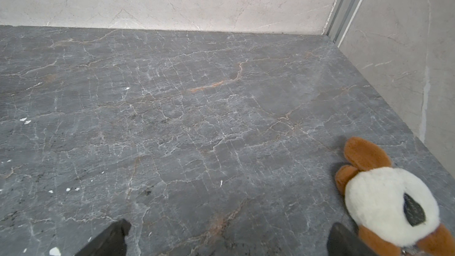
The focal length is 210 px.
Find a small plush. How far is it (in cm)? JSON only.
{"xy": [390, 202], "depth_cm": 16.9}
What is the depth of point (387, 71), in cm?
39.0
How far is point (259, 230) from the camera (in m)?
0.178
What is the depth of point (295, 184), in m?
0.211
